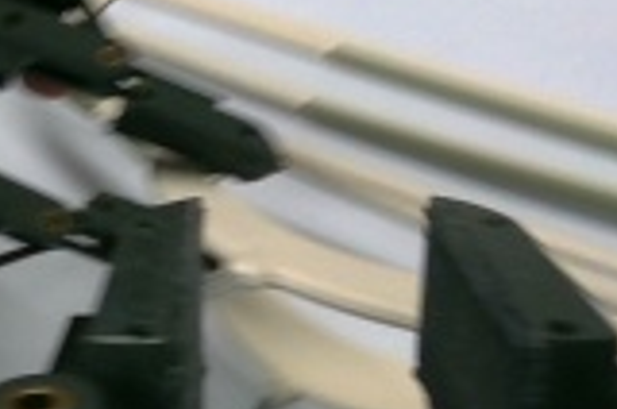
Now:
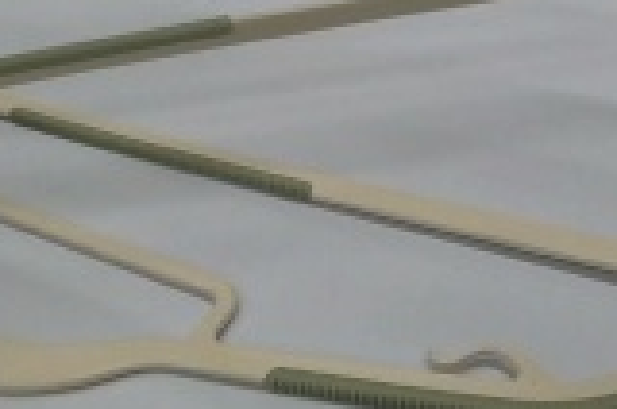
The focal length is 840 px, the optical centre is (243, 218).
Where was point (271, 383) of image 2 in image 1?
out of view
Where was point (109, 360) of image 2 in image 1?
hidden
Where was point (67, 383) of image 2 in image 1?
out of view
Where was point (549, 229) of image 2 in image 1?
out of view
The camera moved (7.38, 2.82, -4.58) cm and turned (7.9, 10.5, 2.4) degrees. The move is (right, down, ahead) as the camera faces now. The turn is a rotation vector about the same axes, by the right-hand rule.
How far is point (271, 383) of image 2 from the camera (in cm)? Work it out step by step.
Match in image 1: out of view, so can't triangulate
Depth by eye ≈ 23.2 cm
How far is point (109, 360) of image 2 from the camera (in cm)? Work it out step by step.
Match in image 1: hidden, so can't triangulate
Depth by eye ≈ 24.8 cm
